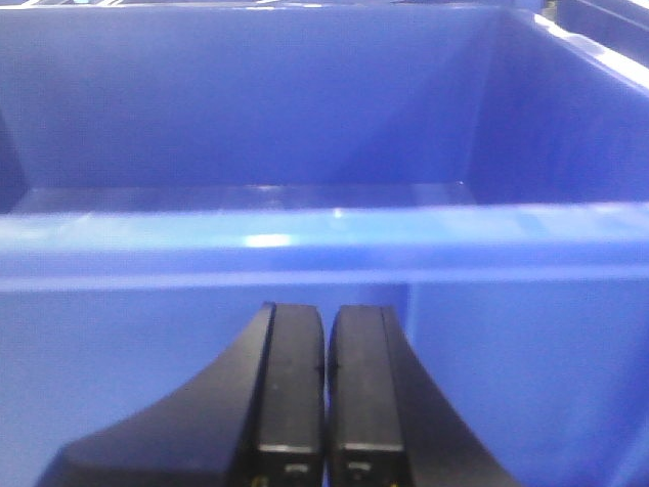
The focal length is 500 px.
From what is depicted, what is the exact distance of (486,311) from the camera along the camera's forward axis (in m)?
0.176

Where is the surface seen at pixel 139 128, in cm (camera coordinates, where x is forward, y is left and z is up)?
(44.0, 16.3, 10.2)

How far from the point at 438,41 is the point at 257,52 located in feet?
0.505

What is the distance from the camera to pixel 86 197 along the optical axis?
46.5cm

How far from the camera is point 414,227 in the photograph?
0.476 ft

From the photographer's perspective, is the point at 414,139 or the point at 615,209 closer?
the point at 615,209

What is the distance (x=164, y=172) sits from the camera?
463 millimetres

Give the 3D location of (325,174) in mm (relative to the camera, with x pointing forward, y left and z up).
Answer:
(469, -1, 65)

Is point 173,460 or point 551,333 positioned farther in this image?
point 551,333

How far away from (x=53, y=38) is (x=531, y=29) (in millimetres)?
371

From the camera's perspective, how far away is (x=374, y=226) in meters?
0.143

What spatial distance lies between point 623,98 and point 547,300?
0.150m

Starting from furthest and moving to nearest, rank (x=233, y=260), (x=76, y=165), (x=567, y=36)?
1. (x=76, y=165)
2. (x=567, y=36)
3. (x=233, y=260)

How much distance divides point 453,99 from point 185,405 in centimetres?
41.9

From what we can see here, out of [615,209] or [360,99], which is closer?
[615,209]

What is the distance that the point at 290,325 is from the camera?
11.0cm

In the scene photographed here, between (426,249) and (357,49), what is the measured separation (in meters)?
0.326

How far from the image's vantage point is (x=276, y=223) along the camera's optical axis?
0.143 m

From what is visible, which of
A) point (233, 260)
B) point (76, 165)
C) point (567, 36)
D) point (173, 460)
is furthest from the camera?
point (76, 165)

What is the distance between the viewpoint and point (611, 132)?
0.272 m

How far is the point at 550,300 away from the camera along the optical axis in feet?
0.566

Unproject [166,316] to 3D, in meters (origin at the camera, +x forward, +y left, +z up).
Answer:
(0.166, 0.052, -0.024)

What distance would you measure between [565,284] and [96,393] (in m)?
0.162
